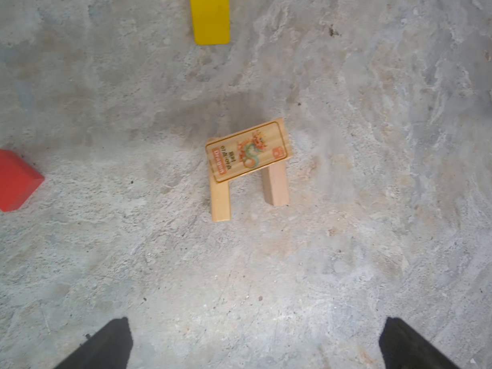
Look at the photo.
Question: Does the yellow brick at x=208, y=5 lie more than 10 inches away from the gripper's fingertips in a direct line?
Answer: No

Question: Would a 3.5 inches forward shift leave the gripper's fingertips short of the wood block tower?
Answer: Yes

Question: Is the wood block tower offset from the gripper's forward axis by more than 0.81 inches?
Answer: No

